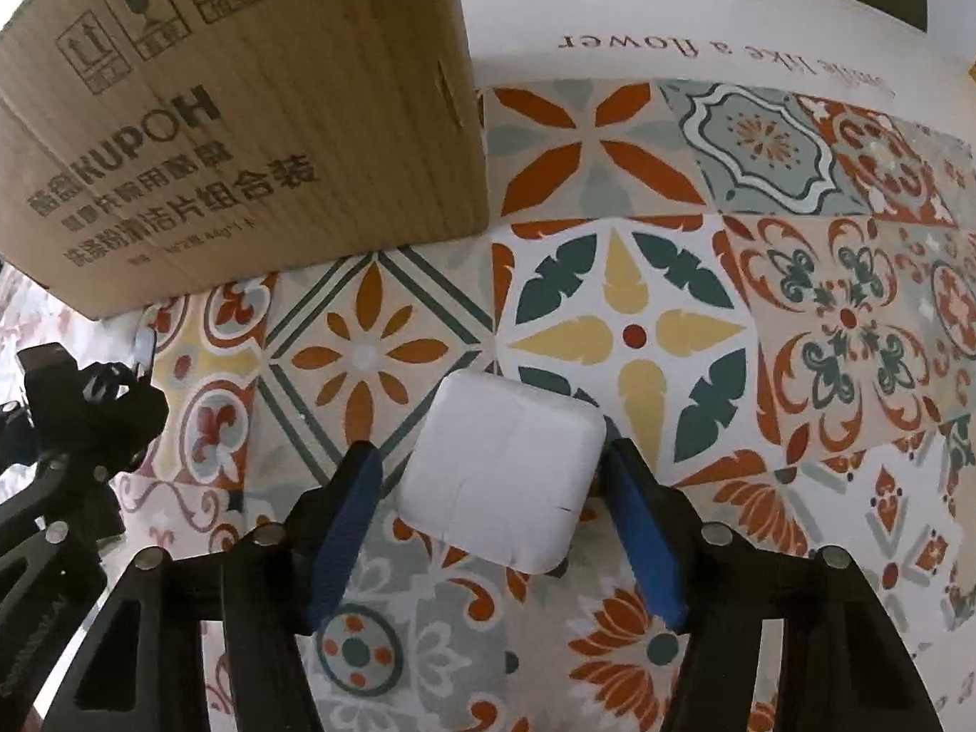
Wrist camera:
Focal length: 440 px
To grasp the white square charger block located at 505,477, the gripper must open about 4.4 centimetres.
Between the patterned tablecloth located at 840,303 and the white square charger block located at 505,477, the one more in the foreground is the white square charger block.
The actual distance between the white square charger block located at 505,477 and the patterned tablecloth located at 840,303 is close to 14.4 centimetres.
